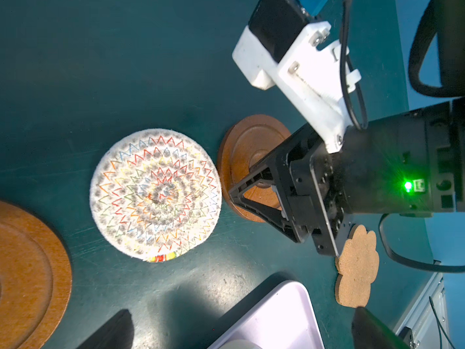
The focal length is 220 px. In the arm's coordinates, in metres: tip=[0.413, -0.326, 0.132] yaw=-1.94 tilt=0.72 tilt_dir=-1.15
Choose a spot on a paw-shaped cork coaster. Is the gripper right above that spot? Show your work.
Paw-shaped cork coaster: pixel (358, 267)
Where the gripper would land: (170, 258)
Offset right in the picture ≈ 0.293 m
Offset up in the picture ≈ -0.056 m
Picture right, in the arm's axes = (cos(yaw), sin(yaw)) = (cos(-1.94), sin(-1.94)) = (-0.361, -0.933)
Picture up, in the arm's axes = (-sin(yaw), cos(yaw)) = (0.933, -0.361)
Move = offset right × picture right + offset up × picture up = 0.293 × (-0.361, -0.933) + (-0.056) × (0.933, -0.361) = (-0.158, -0.253) m
New position = tip + move = (0.413, -0.326) + (-0.158, -0.253) = (0.255, -0.579) m
Length of the move = √((-0.158)² + (-0.253)²) = 0.298 m
Lined up (within 0.02 m)? 0.298 ≥ 0.02, so no
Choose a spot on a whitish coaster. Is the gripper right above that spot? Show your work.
Whitish coaster: pixel (156, 194)
Where the gripper would land: (170, 258)
Offset right in the picture ≈ -0.013 m
Offset up in the picture ≈ 0.050 m
Picture right, in the arm's axes = (cos(yaw), sin(yaw)) = (cos(-1.94), sin(-1.94)) = (-0.361, -0.933)
Picture up, in the arm's axes = (-sin(yaw), cos(yaw)) = (0.933, -0.361)
Move = offset right × picture right + offset up × picture up = -0.013 × (-0.361, -0.933) + 0.050 × (0.933, -0.361) = (0.051, -0.006) m
New position = tip + move = (0.413, -0.326) + (0.051, -0.006) = (0.464, -0.332) m
Length of the move = √(0.051² + (-0.006)²) = 0.051 m
Lined up (within 0.02 m)? 0.051 ≥ 0.02, so no
